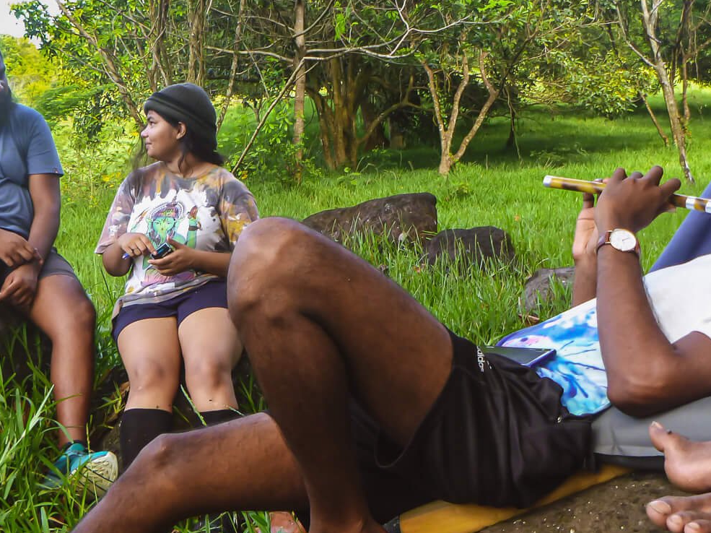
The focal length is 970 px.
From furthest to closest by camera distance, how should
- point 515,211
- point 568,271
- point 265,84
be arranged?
1. point 265,84
2. point 515,211
3. point 568,271

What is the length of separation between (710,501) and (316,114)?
14.3 meters

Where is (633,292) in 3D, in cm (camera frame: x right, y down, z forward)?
(51, 4, 188)

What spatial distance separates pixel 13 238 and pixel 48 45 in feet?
22.9

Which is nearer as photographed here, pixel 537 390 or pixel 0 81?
pixel 537 390

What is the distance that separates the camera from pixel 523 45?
13.3m

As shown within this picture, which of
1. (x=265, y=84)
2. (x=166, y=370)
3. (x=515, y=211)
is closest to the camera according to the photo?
(x=166, y=370)

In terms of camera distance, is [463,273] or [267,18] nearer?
[463,273]

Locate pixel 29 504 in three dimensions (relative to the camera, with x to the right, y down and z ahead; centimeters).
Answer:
(-99, 72, 297)

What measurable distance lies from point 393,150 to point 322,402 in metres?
14.3

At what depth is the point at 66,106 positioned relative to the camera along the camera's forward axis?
470 inches

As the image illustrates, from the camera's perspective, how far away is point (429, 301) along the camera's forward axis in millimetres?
4551

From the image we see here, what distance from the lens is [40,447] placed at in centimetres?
324

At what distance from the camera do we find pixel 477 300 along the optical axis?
14.7ft

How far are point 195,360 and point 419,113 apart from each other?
13073mm

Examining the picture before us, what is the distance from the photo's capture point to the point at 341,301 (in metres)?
1.73

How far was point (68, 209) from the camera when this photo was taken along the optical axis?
34.0ft

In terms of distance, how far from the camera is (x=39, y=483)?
3154 millimetres

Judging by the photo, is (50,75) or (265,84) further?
(50,75)

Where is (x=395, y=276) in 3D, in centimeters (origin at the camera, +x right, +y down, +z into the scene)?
(20, 4, 514)

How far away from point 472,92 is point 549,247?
30.3 ft

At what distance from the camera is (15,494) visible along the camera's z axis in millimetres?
3071

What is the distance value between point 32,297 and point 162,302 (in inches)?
22.1
